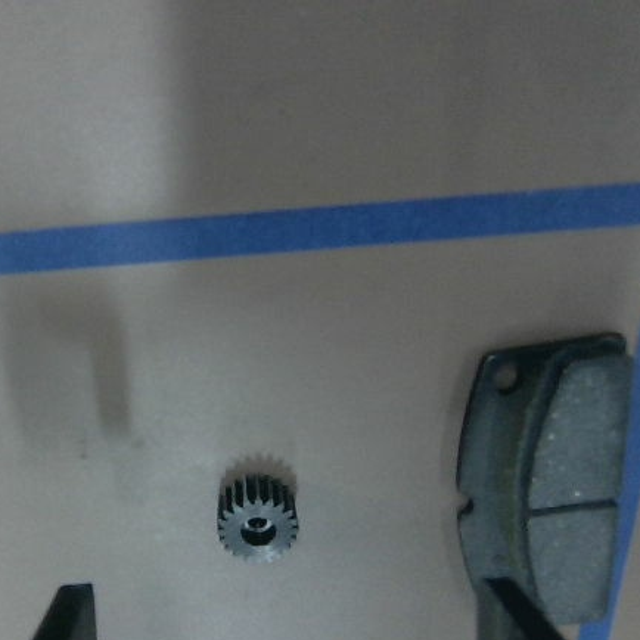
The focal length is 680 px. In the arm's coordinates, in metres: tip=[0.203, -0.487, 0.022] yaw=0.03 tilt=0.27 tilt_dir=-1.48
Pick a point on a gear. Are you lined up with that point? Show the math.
Gear: pixel (255, 513)
Spot straight below the gripper: (275, 540)
Error right in the picture ~ -0.005 m
Error up in the picture ~ 0.009 m
Picture right, in the arm's axes = (cos(yaw), sin(yaw)) = (cos(0.03), sin(0.03)) = (1.000, 0.030)
Picture up, in the arm's axes = (-sin(yaw), cos(yaw)) = (-0.030, 1.000)
Move = error right * picture right + error up * picture up = -0.005 * (1.000, 0.030) + 0.009 * (-0.030, 1.000) = (-0.005, 0.009) m
Goal = tip + move = (0.203, -0.487) + (-0.005, 0.009) = (0.198, -0.478) m
Distance to move = sqrt((-0.005)**2 + 0.009**2) = 0.010 m
Lined up (within 0.02 m)? 0.010 < 0.02, so yes
